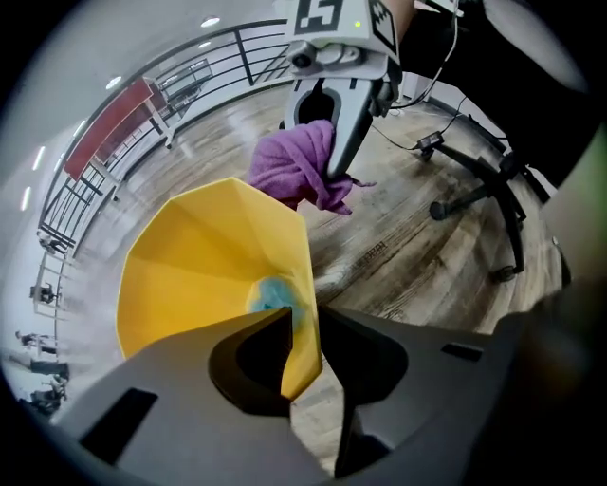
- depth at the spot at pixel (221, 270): 18.6 centimeters
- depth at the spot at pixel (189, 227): 14.4 centimeters
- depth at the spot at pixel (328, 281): 35.4 centimeters
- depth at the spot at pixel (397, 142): 57.7 centimeters
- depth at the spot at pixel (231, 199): 13.7 centimeters
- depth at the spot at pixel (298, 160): 11.4 centimeters
